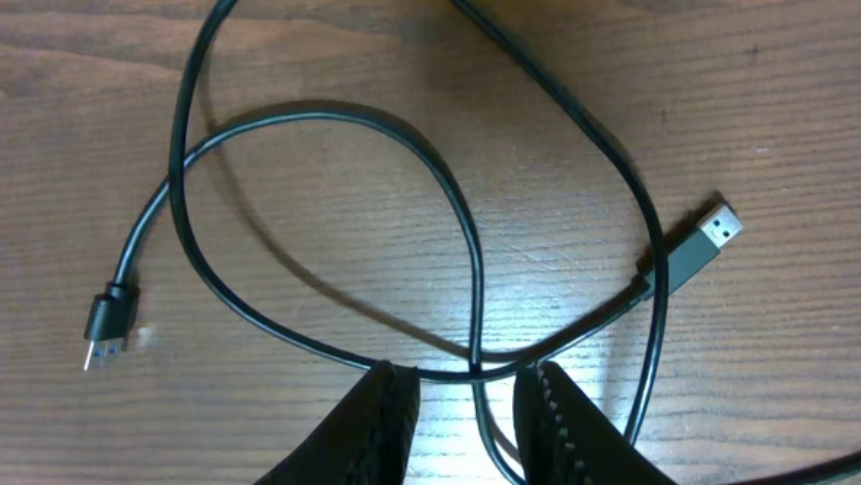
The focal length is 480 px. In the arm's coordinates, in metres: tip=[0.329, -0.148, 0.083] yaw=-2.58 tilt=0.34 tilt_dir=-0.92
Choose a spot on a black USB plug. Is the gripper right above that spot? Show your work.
Black USB plug: at (110, 322)
Where the gripper would land: (471, 282)
Error right in the picture: about -0.149 m
Error up in the picture: about -0.019 m
Picture right, in the arm's axes = (cos(yaw), sin(yaw)) = (cos(-2.58), sin(-2.58)) = (-0.846, -0.533)
Picture up, in the arm's axes = (-sin(yaw), cos(yaw)) = (0.533, -0.846)
Move = error right * picture right + error up * picture up = -0.149 * (-0.846, -0.533) + (-0.019) * (0.533, -0.846) = (0.116, 0.095) m
Goal = tip + move = (0.329, -0.148) + (0.116, 0.095) = (0.445, -0.053) m
Distance to move = sqrt(0.116^2 + 0.095^2) = 0.150 m
Lined up (within 0.02 m)? 0.150 >= 0.02, so no
